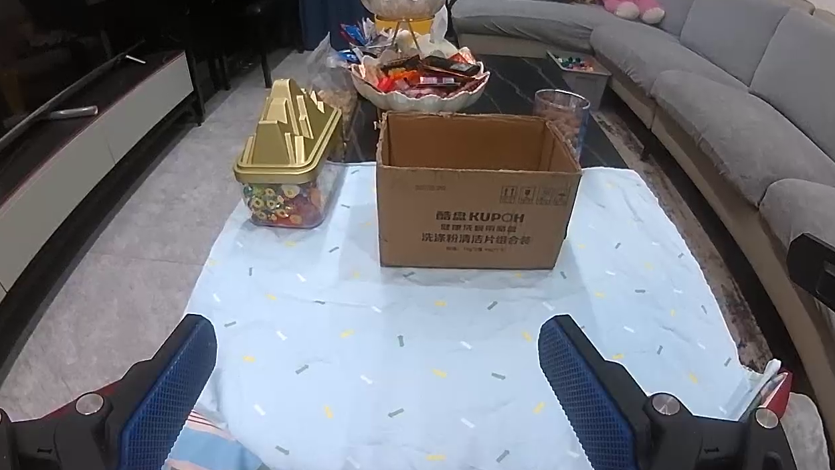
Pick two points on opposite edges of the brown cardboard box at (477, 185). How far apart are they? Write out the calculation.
Real size ~ 20.9 cm
Edge pixels: (476, 268), (479, 115)
Apparent size = sqrt((479 - 476)**2 + (268 - 115)**2) = 153 px
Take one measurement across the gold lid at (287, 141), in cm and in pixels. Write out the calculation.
Real size ~ 10.6 cm
Edge pixels: (257, 126), (324, 159)
Apparent size = sqrt((324 - 257)**2 + (159 - 126)**2) = 75 px
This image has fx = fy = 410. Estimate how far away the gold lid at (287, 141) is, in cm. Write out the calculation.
Distance = focal length * real size / apparent size = 410 * 10.6 / 75 = 57.9 cm
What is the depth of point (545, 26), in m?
1.892
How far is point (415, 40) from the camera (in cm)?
110.5
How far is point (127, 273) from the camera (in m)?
1.101
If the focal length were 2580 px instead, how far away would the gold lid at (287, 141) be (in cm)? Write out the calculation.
Distance = focal length * real size / apparent size = 2580 * 10.6 / 75 = 364.6 cm
